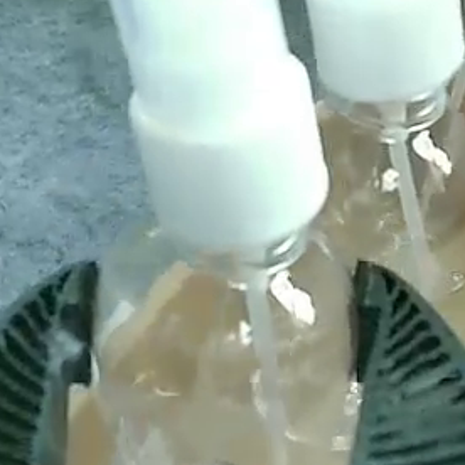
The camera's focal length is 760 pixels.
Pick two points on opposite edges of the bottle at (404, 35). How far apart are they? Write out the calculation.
Physical span ~ 2.3 cm
Opposite edges: (314, 43), (462, 31)
Span in pixels = sqrt((462 - 314)**2 + (43 - 31)**2) = 148 px
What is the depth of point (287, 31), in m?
0.313
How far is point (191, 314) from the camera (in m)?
0.101
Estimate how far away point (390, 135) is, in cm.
13.0
